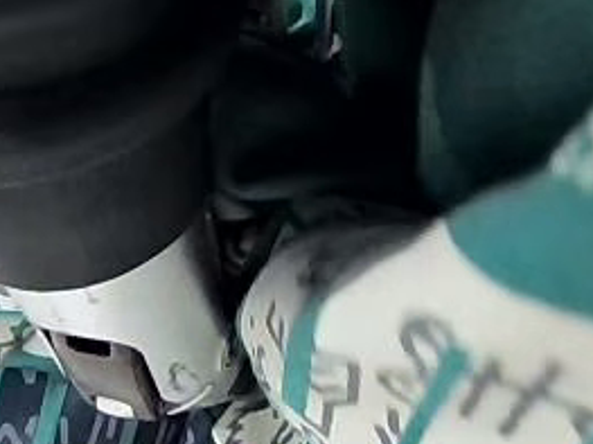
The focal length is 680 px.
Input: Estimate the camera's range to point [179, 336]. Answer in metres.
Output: 0.083 m
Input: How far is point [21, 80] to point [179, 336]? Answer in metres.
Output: 0.038 m
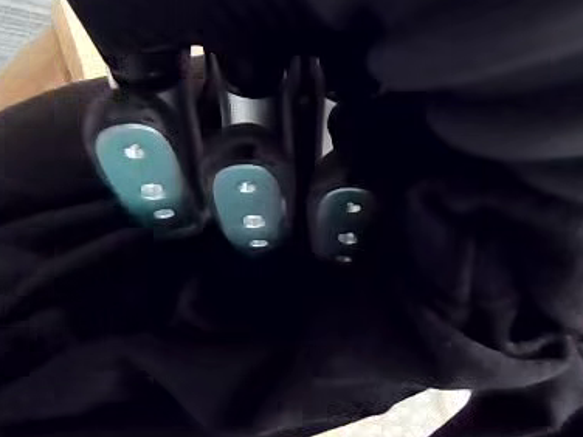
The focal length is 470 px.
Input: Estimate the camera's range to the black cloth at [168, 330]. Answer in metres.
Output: 0.104 m
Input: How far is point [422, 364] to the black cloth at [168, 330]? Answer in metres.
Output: 0.056 m
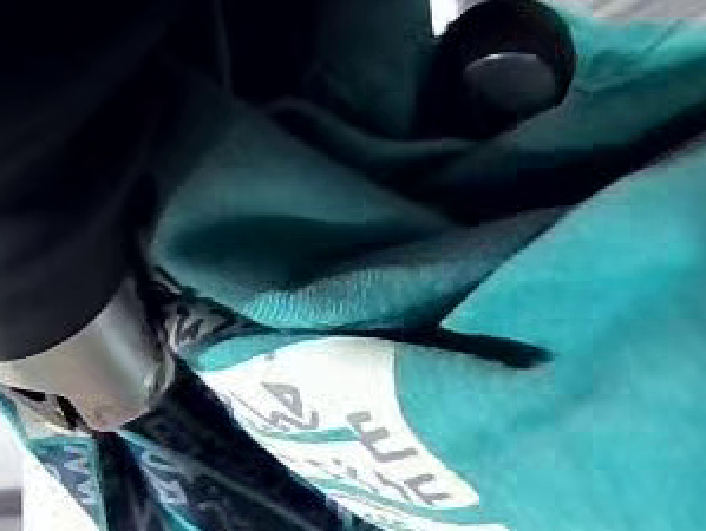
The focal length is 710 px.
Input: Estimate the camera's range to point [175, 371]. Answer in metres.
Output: 0.099 m
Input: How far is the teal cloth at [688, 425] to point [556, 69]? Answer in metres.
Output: 0.048 m
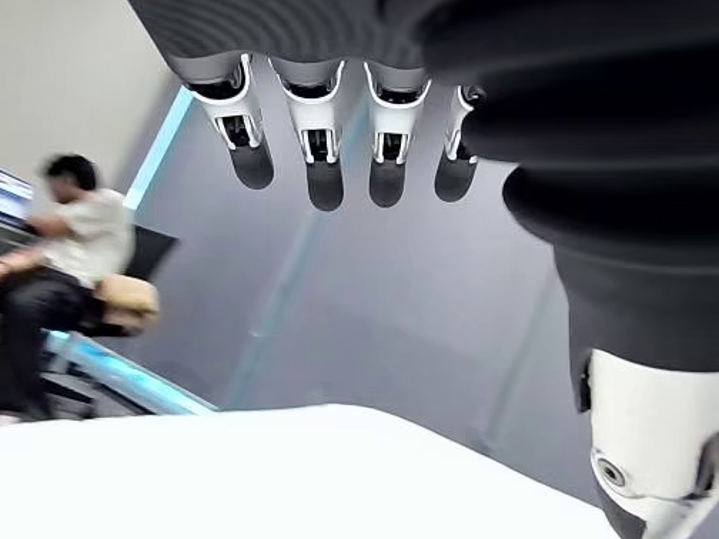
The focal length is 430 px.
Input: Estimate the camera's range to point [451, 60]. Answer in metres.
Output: 0.062 m
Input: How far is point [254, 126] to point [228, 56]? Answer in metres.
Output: 0.045 m
